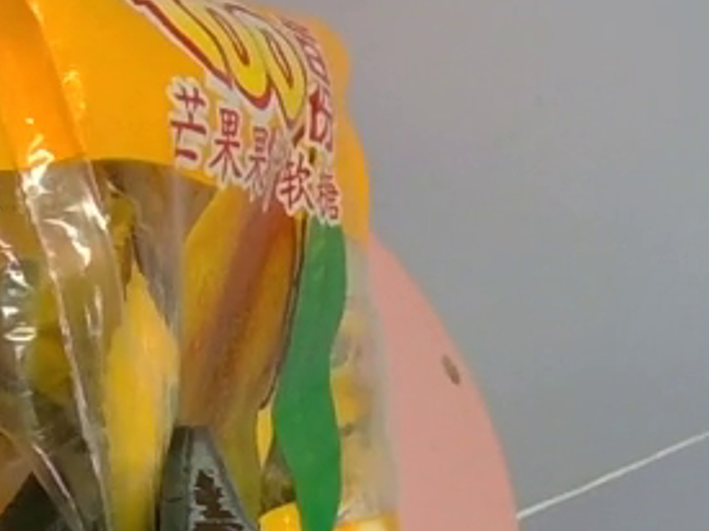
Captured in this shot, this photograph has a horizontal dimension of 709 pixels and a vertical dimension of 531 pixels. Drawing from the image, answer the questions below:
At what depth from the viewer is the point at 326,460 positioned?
0.165 metres

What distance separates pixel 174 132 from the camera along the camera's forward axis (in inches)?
4.98

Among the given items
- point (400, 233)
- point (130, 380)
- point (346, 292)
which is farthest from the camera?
point (400, 233)

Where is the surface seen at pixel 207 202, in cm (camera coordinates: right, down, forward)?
(-1.8, -0.8, 13.2)

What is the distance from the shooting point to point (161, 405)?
0.404ft

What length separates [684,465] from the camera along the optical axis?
0.847 metres

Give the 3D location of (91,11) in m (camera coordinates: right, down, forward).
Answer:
(-0.029, -0.028, 0.120)

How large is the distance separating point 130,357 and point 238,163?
0.030 m

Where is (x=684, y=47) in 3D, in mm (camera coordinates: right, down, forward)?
(134, -90, 481)

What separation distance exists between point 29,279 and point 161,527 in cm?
2.9

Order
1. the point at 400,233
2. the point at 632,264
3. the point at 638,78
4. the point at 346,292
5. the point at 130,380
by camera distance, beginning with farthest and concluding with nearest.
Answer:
1. the point at 632,264
2. the point at 400,233
3. the point at 638,78
4. the point at 346,292
5. the point at 130,380

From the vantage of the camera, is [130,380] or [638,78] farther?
[638,78]

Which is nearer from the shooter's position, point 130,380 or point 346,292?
point 130,380

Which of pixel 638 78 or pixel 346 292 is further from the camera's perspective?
pixel 638 78

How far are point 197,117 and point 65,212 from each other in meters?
0.023

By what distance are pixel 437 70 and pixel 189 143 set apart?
0.331 m

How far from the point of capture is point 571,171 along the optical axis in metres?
0.532

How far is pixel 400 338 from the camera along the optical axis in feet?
1.445

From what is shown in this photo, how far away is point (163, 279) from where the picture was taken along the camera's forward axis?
12.5 centimetres

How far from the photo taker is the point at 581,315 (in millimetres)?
656

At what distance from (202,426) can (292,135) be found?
0.041 meters

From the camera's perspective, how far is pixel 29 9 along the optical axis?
11.3 centimetres

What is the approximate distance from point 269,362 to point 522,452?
0.679m
